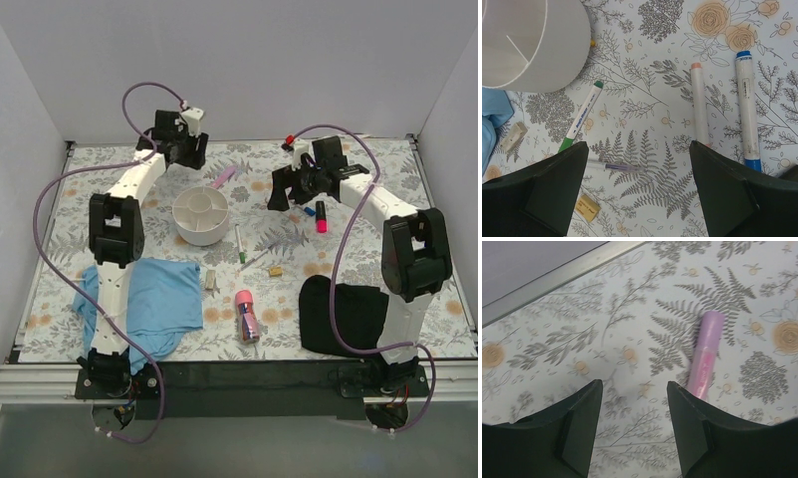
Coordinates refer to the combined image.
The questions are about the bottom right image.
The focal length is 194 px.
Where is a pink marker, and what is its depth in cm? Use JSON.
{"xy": [705, 357], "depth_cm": 21.1}
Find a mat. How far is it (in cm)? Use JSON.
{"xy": [634, 389], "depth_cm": 22.5}
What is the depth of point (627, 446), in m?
0.223
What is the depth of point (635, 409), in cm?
22.4
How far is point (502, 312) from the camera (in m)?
0.228
